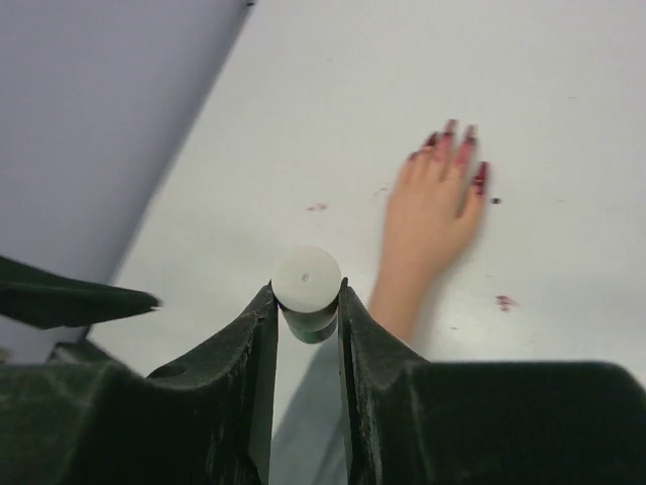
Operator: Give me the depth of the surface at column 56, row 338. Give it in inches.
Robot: 24.6 in
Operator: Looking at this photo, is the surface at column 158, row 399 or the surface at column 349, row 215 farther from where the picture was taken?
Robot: the surface at column 349, row 215
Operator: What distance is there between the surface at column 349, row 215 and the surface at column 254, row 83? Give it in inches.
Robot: 12.5 in
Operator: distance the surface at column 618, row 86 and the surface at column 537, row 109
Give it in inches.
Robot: 2.7 in
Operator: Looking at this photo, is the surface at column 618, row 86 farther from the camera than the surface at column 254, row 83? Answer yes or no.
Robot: no
